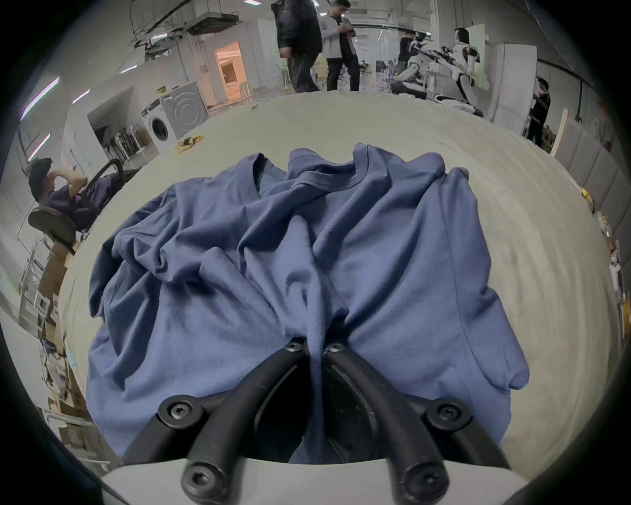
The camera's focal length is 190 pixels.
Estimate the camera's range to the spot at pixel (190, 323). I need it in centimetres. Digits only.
12.3
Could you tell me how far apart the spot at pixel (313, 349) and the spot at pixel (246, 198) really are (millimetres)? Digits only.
147
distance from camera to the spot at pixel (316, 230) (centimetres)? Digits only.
14.1
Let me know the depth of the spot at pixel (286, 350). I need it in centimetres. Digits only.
8.4
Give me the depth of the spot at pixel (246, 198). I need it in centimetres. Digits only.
17.0
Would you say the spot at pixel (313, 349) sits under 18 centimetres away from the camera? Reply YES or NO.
YES
